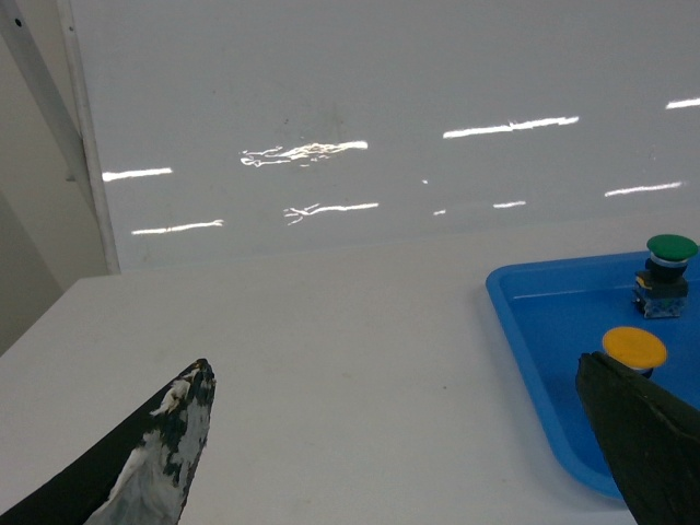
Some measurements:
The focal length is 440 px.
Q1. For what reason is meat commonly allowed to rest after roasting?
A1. Resting allows the juices to redistribute within the meat, so that fewer are lost when it is carved.

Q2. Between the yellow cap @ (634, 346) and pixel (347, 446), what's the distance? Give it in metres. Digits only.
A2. 0.231

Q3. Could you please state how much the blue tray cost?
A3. The price of the tray cannot be determined from the photo.

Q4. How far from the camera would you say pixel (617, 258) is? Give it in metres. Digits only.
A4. 0.467

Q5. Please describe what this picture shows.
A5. Two dark gripper fingers, one with a worn, whitish tip, extend over a white surface, with a blue tray at the right holding small objects with green and yellow round tops, and a grey panel with bright slits behind.

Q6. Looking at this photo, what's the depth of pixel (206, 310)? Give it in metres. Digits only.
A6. 0.559

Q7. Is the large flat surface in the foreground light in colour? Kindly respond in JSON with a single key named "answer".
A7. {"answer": "yes"}

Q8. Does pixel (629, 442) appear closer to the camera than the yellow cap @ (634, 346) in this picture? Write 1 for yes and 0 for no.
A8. 1

